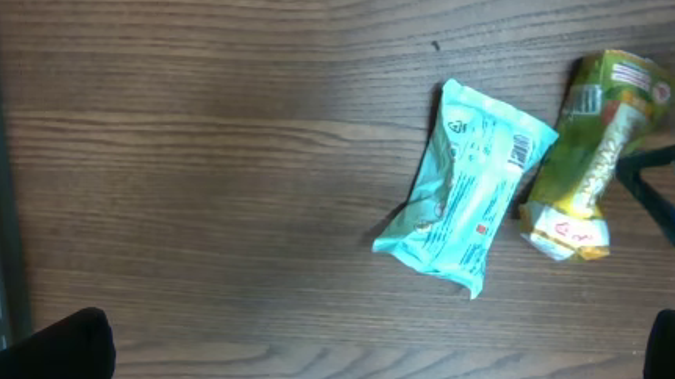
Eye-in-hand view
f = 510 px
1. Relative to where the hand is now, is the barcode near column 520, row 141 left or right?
Right.
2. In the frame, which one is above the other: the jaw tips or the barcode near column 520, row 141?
The barcode near column 520, row 141.
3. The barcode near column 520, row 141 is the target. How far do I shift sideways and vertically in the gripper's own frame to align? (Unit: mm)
Right: 97 mm, down: 63 mm.
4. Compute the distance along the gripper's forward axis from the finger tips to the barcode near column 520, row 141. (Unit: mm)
231 mm.
